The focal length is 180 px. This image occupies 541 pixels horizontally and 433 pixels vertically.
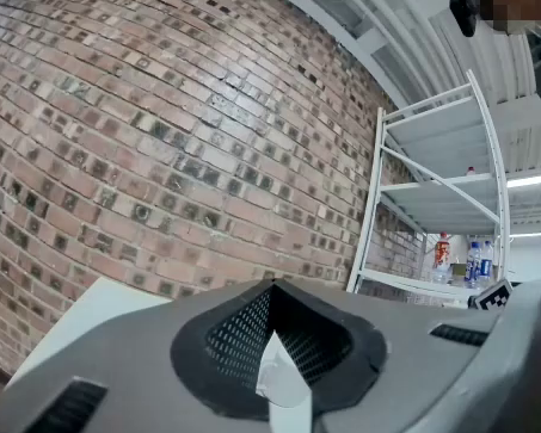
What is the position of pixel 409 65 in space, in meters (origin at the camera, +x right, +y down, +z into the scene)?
(1.182, -1.217, 0.933)

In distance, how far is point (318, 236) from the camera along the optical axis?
724 mm

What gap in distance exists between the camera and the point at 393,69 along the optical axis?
3.458 feet

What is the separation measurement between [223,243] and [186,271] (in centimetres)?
13.5

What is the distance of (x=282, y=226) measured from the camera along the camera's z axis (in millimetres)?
644

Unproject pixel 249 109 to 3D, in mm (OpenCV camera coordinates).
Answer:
(-82, -391, 581)

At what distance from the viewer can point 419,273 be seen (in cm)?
153.8

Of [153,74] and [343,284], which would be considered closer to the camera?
[153,74]

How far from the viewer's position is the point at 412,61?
0.887 meters

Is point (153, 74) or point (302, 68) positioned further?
point (302, 68)

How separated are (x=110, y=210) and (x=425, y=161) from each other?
189.2cm

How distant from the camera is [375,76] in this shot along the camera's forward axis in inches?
43.01

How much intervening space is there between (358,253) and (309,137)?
614 millimetres

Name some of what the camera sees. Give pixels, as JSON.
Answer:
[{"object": "bench", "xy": [73, 326]}]

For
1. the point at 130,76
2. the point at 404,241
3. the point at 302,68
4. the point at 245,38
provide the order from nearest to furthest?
the point at 130,76, the point at 245,38, the point at 302,68, the point at 404,241

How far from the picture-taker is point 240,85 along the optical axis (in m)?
0.563

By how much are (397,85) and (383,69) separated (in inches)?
8.47

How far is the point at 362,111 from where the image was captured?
0.942m
